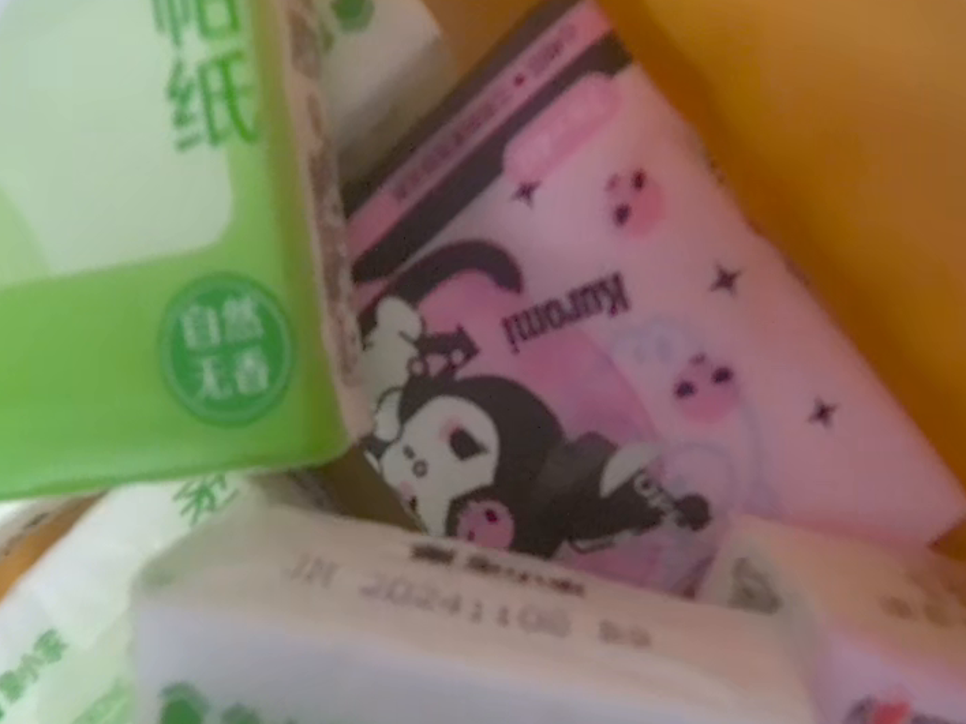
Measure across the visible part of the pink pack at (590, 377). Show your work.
Physical size ~ 4.8 cm
Endpoints: (411, 511), (768, 245)
Size in the image = sqrt((768 - 411)**2 + (511 - 245)**2) = 445 px
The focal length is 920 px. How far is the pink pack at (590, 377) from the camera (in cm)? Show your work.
Distance = focal length * physical size / size in the image = 920 * 4.8 / 445 = 9.9 cm
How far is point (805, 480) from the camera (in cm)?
10.2
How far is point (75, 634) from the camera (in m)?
0.115
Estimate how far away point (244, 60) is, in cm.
7.8
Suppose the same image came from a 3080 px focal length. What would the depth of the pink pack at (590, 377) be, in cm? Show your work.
Distance = focal length * physical size / size in the image = 3080 * 4.8 / 445 = 33.2 cm
